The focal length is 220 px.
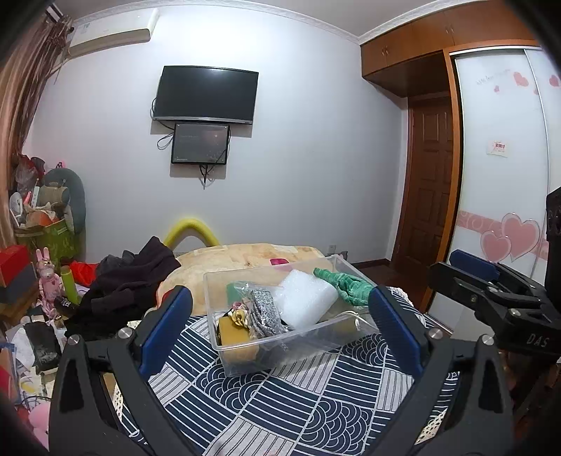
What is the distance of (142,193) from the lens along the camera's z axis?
51.36 inches

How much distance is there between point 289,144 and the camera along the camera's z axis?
63.39 inches

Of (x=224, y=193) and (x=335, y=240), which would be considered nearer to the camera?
(x=224, y=193)

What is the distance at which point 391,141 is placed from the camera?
1.98 m

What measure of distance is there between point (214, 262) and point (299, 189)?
115.8cm

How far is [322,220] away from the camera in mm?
1899

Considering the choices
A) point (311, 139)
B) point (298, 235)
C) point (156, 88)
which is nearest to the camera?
point (156, 88)

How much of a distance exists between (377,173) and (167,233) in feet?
6.54

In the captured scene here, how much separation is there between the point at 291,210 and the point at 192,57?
1502 millimetres

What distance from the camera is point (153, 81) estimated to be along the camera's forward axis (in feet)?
3.60

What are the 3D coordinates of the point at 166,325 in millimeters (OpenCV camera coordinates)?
(-47, 41, 73)

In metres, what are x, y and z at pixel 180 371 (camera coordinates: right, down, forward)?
(-0.132, 0.190, 0.212)

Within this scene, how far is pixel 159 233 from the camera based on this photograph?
1419mm

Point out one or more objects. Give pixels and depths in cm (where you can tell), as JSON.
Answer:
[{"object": "clear bag", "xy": [265, 312]}, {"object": "table", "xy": [315, 403], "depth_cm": 19.1}]

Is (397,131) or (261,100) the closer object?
(261,100)

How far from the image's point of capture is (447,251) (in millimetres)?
1105

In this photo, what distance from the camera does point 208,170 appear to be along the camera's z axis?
1.45m

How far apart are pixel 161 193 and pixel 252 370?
4.789ft
